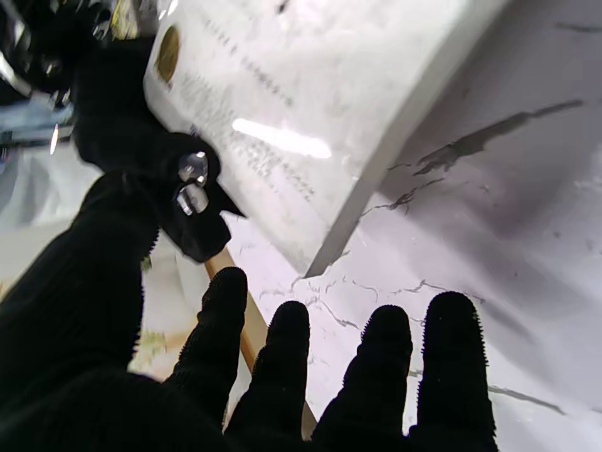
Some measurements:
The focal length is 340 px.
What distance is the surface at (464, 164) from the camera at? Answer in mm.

144 millimetres.

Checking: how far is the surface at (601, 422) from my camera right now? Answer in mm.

118 millimetres.

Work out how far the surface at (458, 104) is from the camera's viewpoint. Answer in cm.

14.1 centimetres.

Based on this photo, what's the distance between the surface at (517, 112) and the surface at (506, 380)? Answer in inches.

4.2 inches.

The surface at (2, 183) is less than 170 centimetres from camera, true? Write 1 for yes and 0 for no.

0

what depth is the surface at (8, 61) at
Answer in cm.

17.2 centimetres.

